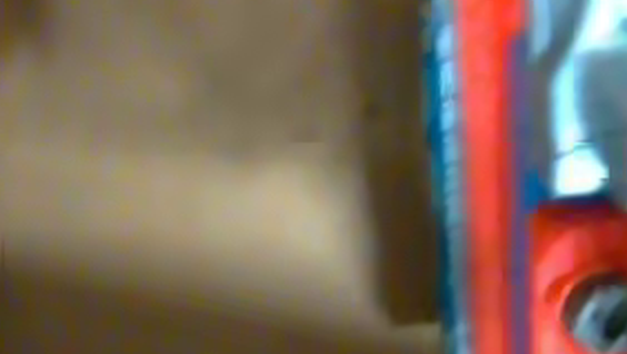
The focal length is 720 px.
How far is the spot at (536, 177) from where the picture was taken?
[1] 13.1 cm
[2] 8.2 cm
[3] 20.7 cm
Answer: 2
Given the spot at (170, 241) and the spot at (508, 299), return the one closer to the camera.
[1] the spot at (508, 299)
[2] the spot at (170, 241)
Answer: 1
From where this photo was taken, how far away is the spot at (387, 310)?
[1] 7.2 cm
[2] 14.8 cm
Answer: 2
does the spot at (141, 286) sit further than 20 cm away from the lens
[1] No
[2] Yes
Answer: 1
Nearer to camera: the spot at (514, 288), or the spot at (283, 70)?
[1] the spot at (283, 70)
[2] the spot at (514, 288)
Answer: 2
